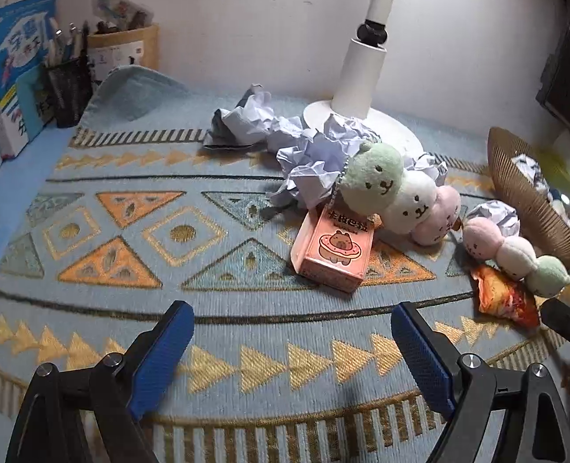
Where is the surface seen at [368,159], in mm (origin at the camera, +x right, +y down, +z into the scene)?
(53, -45, 161)

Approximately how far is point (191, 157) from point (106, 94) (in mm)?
147

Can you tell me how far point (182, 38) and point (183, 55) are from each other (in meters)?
0.027

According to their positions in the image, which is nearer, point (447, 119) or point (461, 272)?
point (461, 272)

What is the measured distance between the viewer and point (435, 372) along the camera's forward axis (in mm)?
68

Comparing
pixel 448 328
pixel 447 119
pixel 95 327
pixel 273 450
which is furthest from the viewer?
pixel 447 119

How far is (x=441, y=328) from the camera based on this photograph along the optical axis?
0.531ft

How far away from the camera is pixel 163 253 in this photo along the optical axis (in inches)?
6.78

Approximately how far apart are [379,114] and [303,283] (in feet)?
0.962

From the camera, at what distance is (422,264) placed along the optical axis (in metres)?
0.199

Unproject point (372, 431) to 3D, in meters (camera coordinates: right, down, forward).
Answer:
(0.048, 0.111, 0.114)

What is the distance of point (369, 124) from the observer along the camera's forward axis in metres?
0.316

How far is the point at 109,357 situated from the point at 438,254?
0.239m

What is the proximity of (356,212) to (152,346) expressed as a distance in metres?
0.151

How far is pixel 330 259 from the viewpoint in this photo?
0.538 ft

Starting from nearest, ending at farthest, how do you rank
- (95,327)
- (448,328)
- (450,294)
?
(95,327)
(448,328)
(450,294)

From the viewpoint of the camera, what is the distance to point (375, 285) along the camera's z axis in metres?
0.181

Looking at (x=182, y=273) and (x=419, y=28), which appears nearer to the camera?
(x=182, y=273)

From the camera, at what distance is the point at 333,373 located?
13.6 centimetres

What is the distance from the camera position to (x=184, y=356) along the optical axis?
131 millimetres

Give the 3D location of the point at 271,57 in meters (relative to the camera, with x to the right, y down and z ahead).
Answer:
(-0.020, -0.240, 0.318)

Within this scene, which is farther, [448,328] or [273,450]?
[448,328]

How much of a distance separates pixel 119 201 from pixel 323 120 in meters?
0.236
